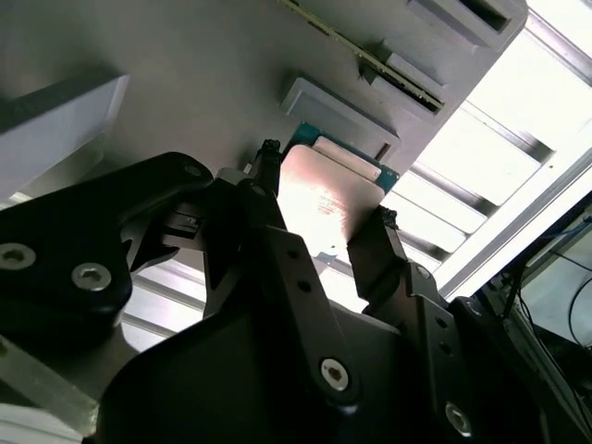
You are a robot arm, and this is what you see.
pixel column 69, row 65–the cpu at column 326, row 199 distance - 5.3 inches
pixel column 138, row 317 to pixel column 392, row 56 depth separation - 5.0 inches
Euclidean pixel column 427, row 303–pixel column 314, row 94 - 4.1 inches
closest between pixel column 494, row 211 and pixel column 314, row 94 - pixel column 314, row 94
the cpu at column 326, row 199 distance to camera - 5.6 inches
far object pixel column 427, row 303 vs pixel column 69, row 65 - pixel column 69, row 65
